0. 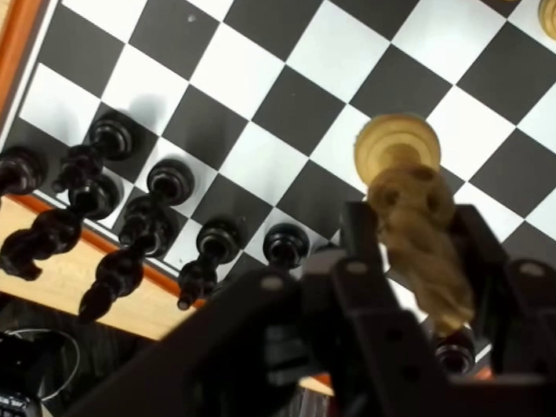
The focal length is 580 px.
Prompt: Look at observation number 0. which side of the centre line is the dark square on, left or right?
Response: right

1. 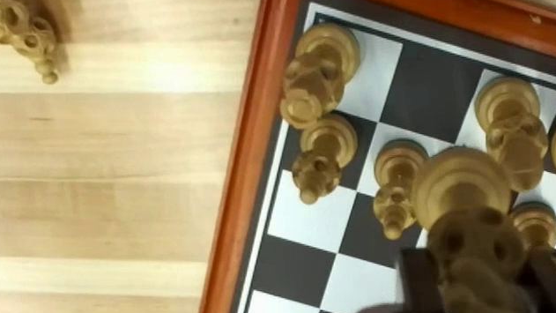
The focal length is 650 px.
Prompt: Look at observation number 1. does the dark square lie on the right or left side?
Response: right

